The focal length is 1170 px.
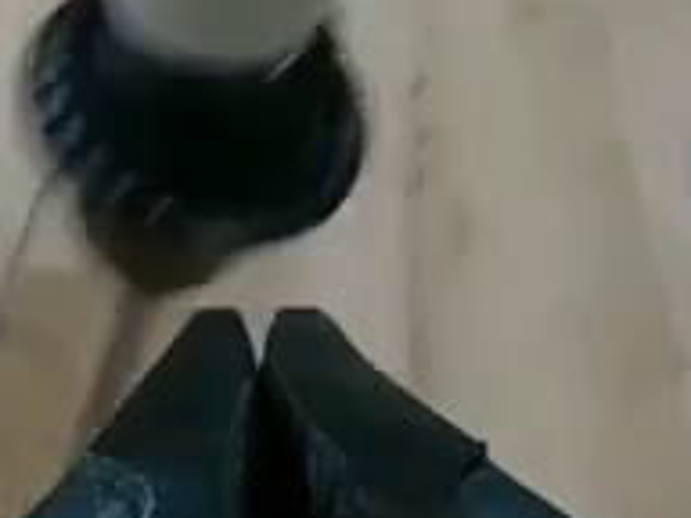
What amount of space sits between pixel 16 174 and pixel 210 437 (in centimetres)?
34.5

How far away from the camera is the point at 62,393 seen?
1.191ft

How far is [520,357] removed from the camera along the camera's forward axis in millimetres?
425

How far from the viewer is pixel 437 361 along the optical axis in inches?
16.28

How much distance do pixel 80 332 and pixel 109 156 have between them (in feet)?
0.706

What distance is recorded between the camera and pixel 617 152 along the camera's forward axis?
0.491 m

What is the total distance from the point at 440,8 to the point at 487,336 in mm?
159

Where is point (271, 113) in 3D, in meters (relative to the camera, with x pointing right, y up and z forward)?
(-0.011, 0.021, 0.169)

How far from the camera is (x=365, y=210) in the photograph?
1.438 feet

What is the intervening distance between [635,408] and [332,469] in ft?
1.205

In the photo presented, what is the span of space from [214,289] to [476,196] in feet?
0.381

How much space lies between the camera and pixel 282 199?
17.4cm

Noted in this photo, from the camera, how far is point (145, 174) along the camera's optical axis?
0.169m

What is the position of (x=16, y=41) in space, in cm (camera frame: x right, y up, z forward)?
(-12.8, 8.4, 43.3)

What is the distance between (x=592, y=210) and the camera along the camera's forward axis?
1.544 ft

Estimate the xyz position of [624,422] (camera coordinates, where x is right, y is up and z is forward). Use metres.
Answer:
(0.092, -0.055, 0.423)

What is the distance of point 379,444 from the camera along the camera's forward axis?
0.255 ft
